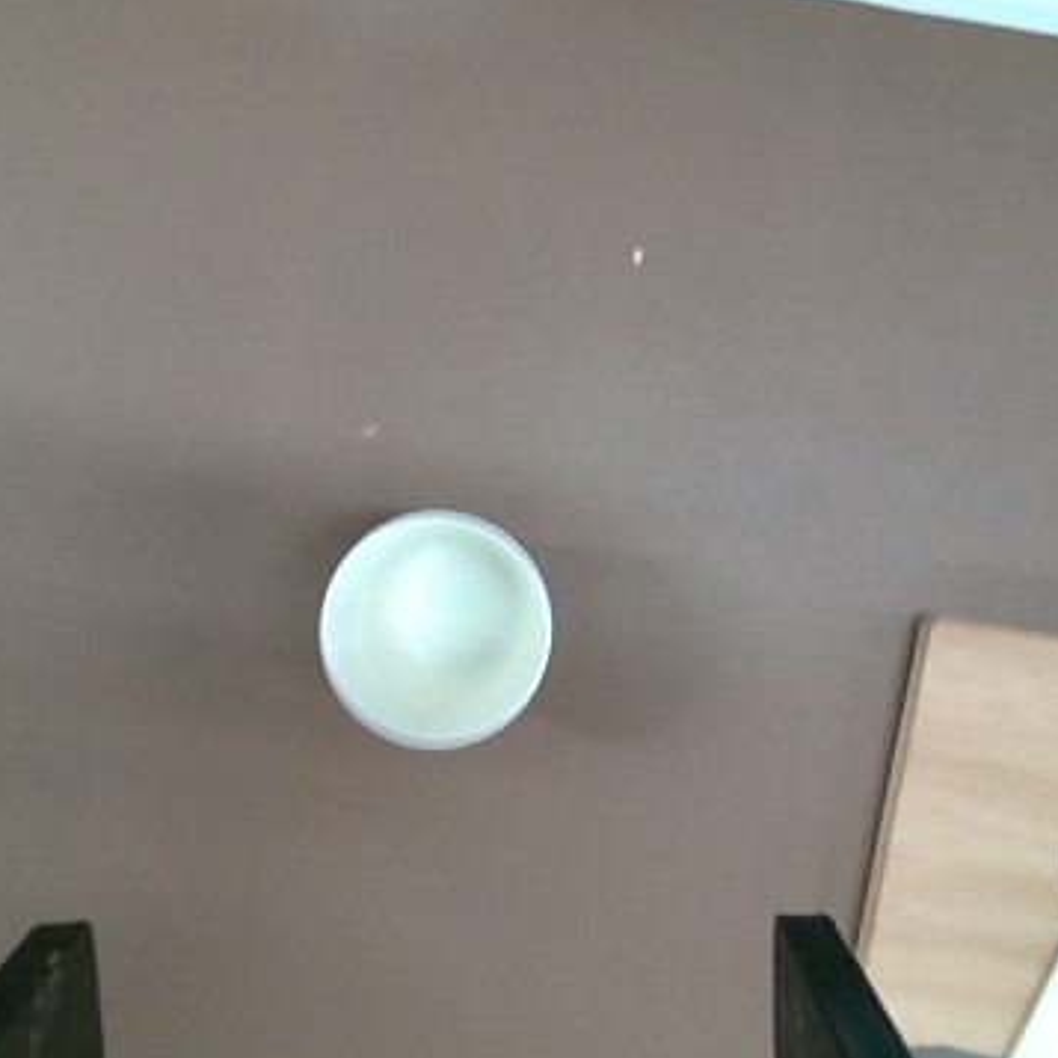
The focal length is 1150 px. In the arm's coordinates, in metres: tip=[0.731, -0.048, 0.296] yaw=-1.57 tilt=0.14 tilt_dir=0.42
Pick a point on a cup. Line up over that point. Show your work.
Cup: at (475, 653)
Going straight down, the gripper lands at: (513, 692)
Offset right in the picture ~ -0.015 m
Offset up in the picture ~ 0.011 m
Picture right, in the arm's axes = (cos(yaw), sin(yaw)) = (cos(-1.57), sin(-1.57)) = (0.001, -1.000)
Picture up, in the arm's axes = (-sin(yaw), cos(yaw)) = (1.000, 0.001)
Move = offset right * picture right + offset up * picture up = -0.015 * (0.001, -1.000) + 0.011 * (1.000, 0.001) = (0.011, 0.015) m
New position = tip + move = (0.731, -0.048) + (0.011, 0.015) = (0.742, -0.033) m
Distance to move = sqrt(0.011**2 + 0.015**2) = 0.019 m
Lined up before moving (within 0.02 m)? 0.019 < 0.02, so yes
